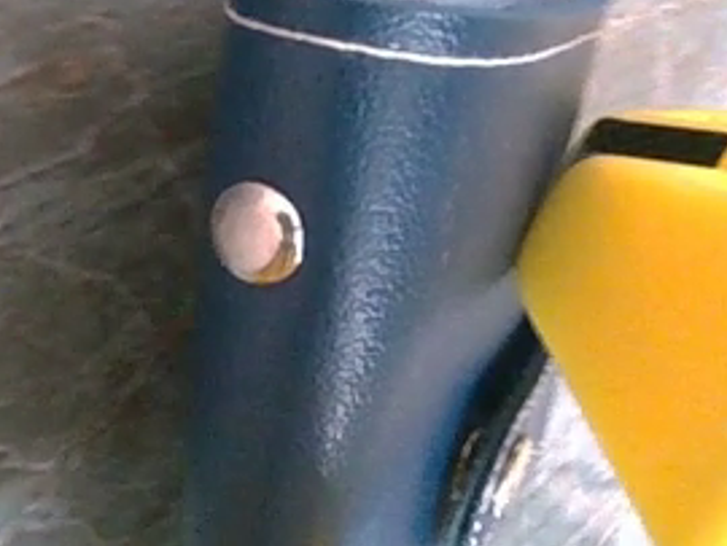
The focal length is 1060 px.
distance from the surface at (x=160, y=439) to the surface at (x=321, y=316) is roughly 0.05 meters
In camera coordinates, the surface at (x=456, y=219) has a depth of 0.08 meters.
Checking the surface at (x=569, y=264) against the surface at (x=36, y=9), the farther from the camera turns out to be the surface at (x=569, y=264).
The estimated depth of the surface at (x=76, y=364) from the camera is 0.10 meters.
